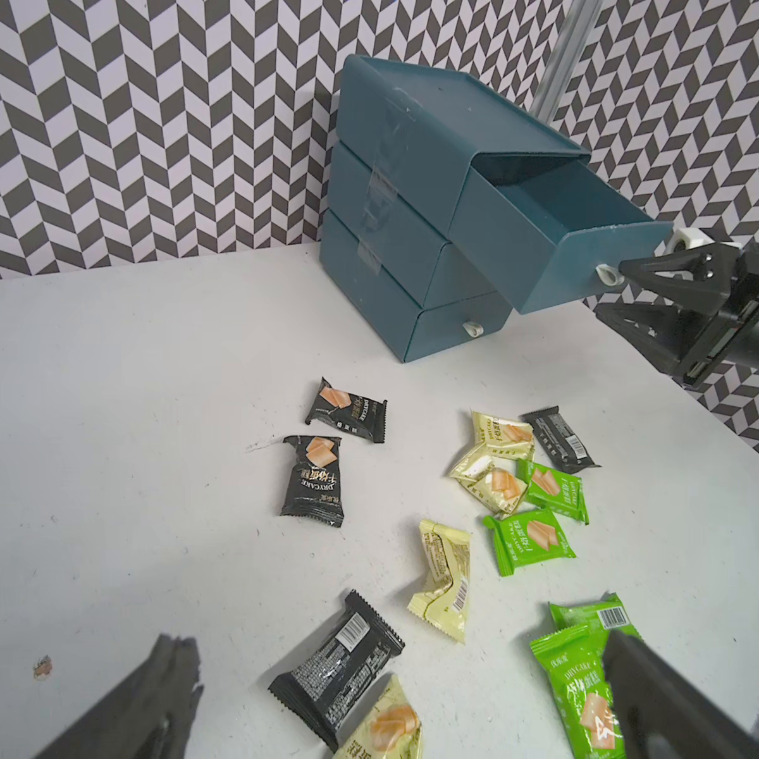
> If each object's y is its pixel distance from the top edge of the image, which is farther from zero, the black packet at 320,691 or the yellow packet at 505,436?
the black packet
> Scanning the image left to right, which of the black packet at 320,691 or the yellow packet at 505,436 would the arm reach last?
the yellow packet
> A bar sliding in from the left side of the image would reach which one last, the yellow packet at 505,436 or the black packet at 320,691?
the yellow packet
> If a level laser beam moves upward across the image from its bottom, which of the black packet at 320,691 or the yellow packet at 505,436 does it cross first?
the black packet
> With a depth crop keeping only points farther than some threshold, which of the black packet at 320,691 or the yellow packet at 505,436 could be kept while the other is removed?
the yellow packet
